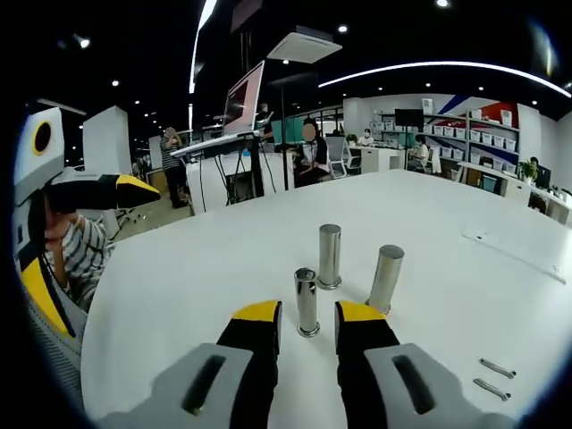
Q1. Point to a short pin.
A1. (307, 302)

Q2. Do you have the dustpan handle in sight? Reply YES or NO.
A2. NO

